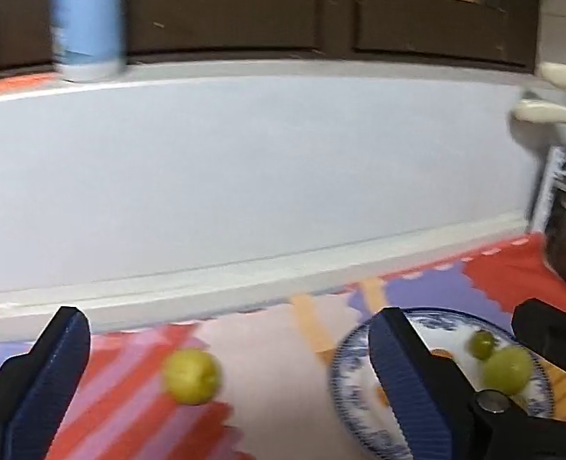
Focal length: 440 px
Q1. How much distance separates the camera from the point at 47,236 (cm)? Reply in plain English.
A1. The camera is separated from the point at 47,236 by 35.5cm.

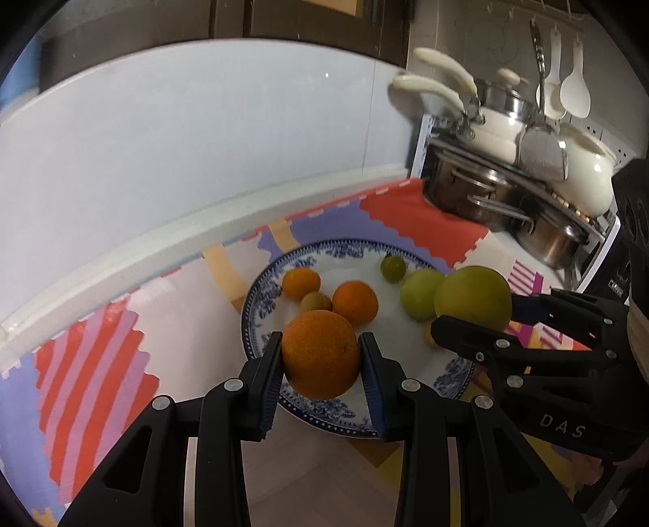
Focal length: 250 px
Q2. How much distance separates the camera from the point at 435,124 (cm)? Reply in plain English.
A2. The camera is separated from the point at 435,124 by 37.0cm.

